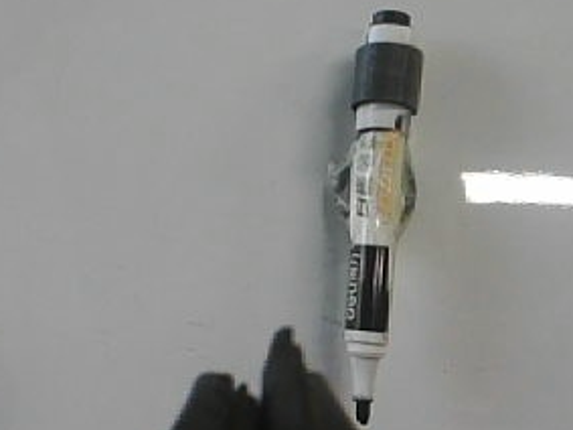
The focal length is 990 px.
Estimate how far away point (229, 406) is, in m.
0.12
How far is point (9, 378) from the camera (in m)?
0.35
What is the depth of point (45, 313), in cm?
35.1
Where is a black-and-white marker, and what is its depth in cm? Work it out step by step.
Position in the image: (387, 74)
Opposite edges: (367, 421), (391, 10)
Apparent span = √((391 - 367)² + (421 - 10)²) = 412 px
True span ≈ 14.0 cm
Distance from the camera = focal length × true span / apparent span = 990 × 14.0 / 412 = 33.6 cm
